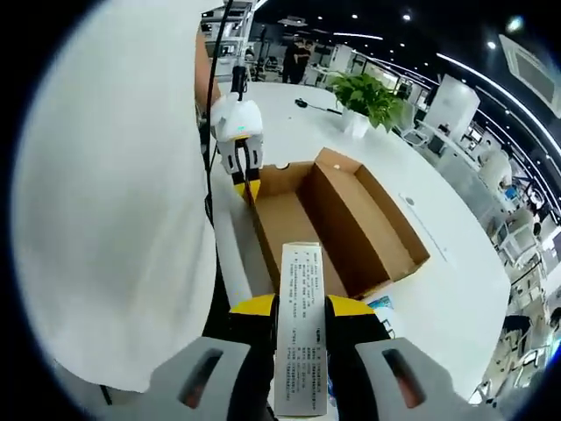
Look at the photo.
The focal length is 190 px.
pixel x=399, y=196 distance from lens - 55.8 centimeters
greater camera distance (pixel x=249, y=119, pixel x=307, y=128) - pixel x=307, y=128
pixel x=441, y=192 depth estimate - 69.3 centimeters
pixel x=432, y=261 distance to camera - 39.9 centimeters
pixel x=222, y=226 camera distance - 35.8 centimeters
